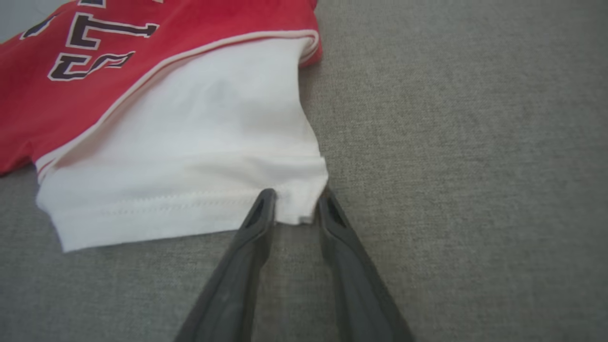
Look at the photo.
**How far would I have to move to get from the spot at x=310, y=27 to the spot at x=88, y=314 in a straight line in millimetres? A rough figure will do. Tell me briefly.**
Around 173 millimetres.

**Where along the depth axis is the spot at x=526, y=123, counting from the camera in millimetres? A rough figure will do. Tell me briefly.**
Depth: 96 millimetres.

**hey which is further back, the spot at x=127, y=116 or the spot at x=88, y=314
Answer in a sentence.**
The spot at x=127, y=116 is deeper.

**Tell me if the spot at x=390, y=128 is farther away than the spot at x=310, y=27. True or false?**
False.

